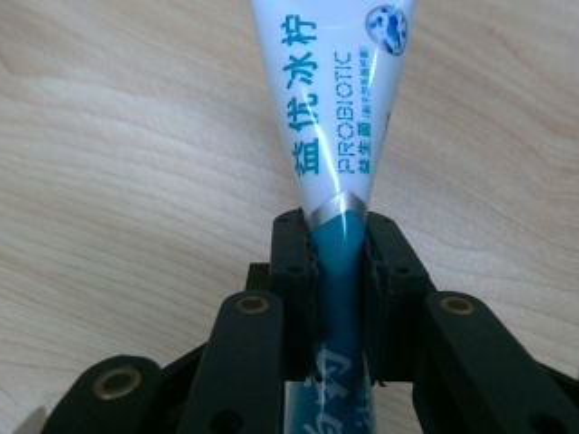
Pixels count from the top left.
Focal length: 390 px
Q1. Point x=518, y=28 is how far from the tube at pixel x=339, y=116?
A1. 14.7 cm

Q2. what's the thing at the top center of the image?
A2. It's a white and teal squeeze tube with Chinese text and the word PROBIOTIC on it.

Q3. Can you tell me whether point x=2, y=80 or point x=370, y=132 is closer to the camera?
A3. point x=370, y=132

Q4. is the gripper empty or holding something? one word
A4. Holding

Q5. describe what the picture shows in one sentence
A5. A black two-jaw gripper is gripping a white and teal squeeze tube over a light wood-grain surface.

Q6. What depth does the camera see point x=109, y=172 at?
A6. 17.3 cm

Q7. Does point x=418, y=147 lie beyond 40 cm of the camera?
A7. no

